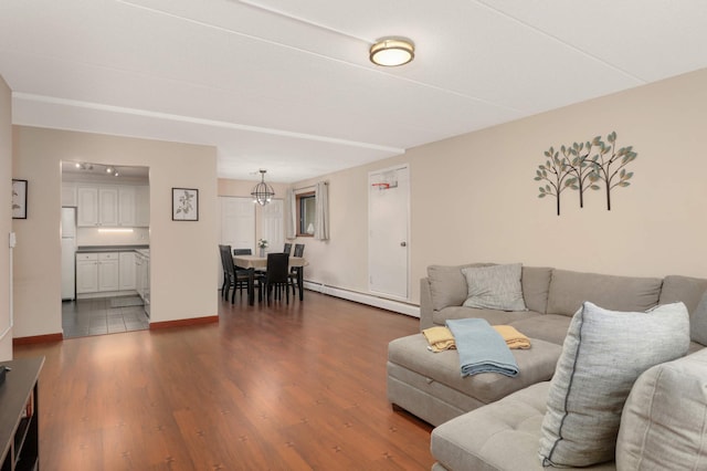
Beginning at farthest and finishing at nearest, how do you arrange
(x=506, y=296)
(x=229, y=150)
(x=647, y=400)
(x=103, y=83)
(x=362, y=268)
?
(x=362, y=268), (x=229, y=150), (x=506, y=296), (x=103, y=83), (x=647, y=400)

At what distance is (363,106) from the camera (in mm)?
3697

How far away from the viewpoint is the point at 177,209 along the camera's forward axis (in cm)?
504

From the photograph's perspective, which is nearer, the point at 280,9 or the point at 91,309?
the point at 280,9

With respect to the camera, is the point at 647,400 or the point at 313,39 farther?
the point at 313,39

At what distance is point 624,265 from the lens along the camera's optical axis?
3.40m

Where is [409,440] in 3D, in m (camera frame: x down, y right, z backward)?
(1.18, 0.32, -2.30)

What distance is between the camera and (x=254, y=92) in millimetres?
3285

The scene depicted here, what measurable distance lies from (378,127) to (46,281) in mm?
4008

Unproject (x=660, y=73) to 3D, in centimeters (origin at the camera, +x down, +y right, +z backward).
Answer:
(-122, 231, -301)

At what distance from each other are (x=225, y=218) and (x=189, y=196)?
3441 millimetres

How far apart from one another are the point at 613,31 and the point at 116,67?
126 inches

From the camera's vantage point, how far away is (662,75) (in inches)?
120

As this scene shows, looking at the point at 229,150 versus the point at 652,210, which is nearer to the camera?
the point at 652,210

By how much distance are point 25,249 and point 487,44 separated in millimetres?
4863

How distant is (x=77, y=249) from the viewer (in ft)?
23.2

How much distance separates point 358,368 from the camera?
11.5 feet

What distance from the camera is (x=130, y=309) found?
6223mm

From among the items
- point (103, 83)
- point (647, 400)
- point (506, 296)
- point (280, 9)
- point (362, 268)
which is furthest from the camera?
point (362, 268)

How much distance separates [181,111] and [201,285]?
2.35 m

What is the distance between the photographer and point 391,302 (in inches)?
235

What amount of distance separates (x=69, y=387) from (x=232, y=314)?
2714mm

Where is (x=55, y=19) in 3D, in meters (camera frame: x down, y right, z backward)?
(-1.16, -1.60, -2.15)
